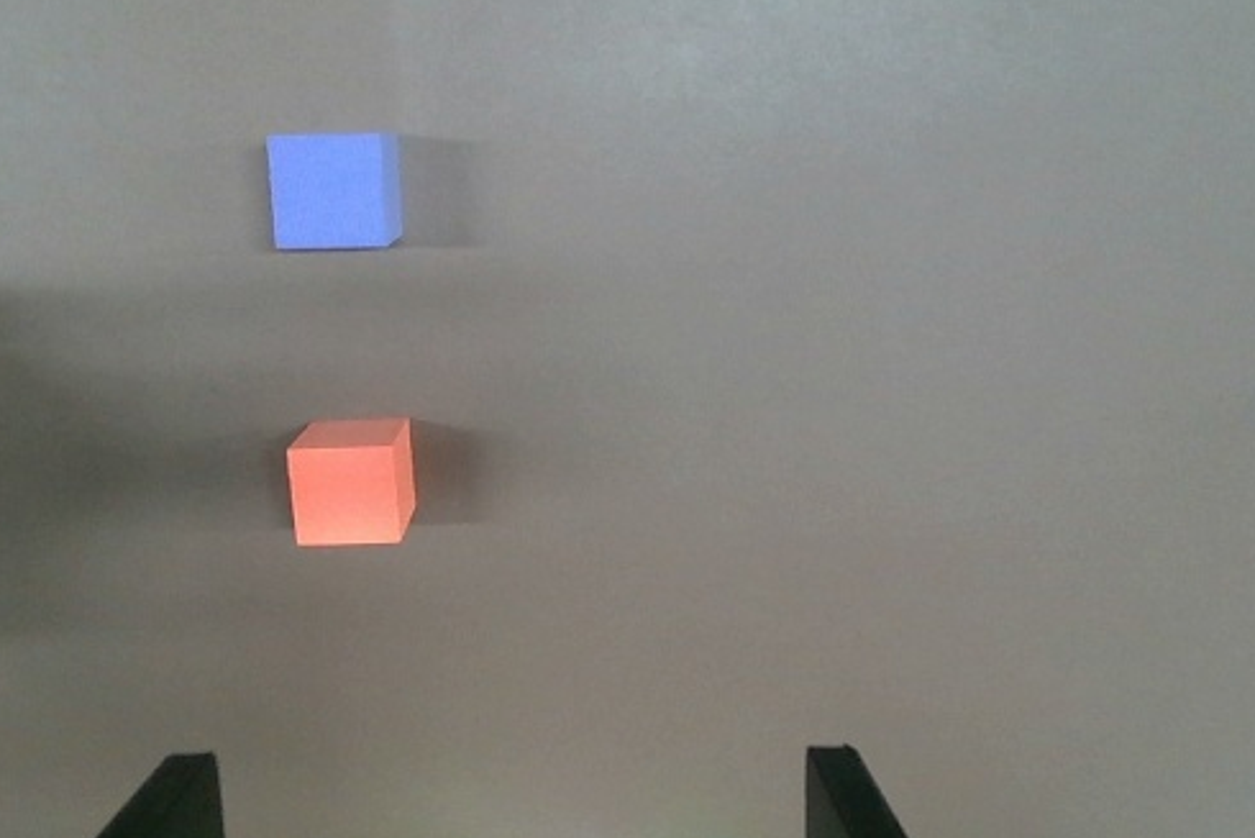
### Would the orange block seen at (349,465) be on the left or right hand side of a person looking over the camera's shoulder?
left

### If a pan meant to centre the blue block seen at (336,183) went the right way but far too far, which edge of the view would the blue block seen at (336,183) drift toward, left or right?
right

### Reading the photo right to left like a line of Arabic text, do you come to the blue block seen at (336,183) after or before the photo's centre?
after

